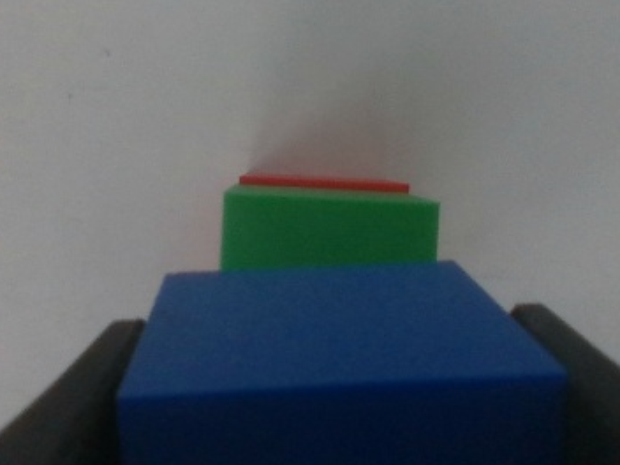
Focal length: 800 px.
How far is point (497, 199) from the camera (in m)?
0.294
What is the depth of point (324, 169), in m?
0.289
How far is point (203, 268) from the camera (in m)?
0.287
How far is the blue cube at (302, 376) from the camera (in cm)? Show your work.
True size ≈ 5.5 cm
Endpoints: (125, 376), (564, 376)
Size in pixels = 564 - 125 = 439 px
Distance = focal length × true size / size in pixels = 800 × 5.5 / 439 = 10.0 cm
